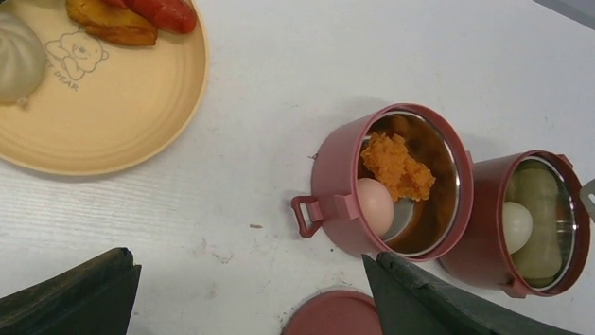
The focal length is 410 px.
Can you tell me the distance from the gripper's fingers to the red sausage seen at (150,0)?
254 millimeters, roughly.

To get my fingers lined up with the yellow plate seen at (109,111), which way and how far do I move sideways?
About 121 millimeters to the left.

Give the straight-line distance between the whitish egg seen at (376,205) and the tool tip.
It's 251 millimeters.

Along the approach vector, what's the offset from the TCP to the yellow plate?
Estimated 180 millimeters.

